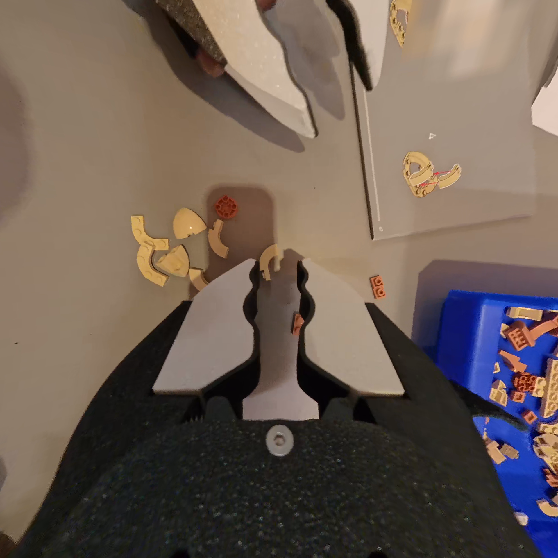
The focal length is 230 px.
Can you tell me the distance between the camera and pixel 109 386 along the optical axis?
0.063m

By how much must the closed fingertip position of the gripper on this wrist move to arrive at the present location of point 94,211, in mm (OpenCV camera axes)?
(-129, -38, 20)

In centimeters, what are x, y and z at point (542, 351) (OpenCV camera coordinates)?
(20.7, 5.7, 18.4)

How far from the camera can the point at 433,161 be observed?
0.558 ft

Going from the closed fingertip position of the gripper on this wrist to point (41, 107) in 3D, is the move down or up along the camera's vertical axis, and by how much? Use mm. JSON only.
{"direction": "up", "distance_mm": 105}

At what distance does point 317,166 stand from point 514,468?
0.956 ft

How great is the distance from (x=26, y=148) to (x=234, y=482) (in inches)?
9.26

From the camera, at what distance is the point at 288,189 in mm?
170

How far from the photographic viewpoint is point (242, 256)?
17.2 cm

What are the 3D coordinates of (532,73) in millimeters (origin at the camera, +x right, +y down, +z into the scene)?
(184, -149, 170)

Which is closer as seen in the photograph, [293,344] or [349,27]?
[349,27]

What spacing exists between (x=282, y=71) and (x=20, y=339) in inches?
9.53

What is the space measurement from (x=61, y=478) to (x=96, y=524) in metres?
0.015

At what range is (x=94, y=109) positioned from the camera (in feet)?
0.519

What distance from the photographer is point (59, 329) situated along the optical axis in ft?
0.556

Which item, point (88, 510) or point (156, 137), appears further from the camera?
point (156, 137)

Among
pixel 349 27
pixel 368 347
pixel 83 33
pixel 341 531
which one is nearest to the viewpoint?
pixel 341 531

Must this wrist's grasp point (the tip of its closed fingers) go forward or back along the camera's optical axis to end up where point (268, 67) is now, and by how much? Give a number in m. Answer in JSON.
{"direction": "back", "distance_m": 0.036}

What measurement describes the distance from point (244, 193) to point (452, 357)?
0.573ft

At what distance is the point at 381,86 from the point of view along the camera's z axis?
0.164 meters

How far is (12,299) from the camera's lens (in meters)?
0.166

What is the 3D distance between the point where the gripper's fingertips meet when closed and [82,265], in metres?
0.142

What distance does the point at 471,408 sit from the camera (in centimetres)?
9.8

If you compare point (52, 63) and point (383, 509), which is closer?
point (383, 509)

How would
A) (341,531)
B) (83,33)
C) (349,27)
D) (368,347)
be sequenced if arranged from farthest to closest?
(83,33) > (349,27) > (368,347) > (341,531)

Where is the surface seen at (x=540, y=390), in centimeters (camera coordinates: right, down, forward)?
(20.3, 8.7, 18.2)

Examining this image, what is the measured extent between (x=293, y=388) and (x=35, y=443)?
19.8cm
